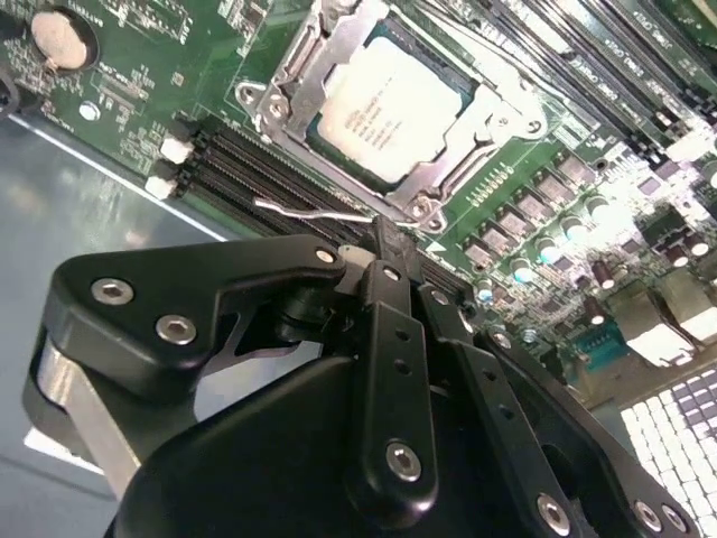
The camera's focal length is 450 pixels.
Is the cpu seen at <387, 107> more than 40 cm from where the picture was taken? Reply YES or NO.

NO

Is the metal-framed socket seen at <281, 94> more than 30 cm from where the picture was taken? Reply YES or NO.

NO

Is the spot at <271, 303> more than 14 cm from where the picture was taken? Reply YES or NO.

NO

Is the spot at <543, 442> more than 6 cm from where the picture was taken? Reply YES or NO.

YES

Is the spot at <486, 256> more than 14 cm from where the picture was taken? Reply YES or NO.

YES

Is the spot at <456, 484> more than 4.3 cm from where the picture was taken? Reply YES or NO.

YES

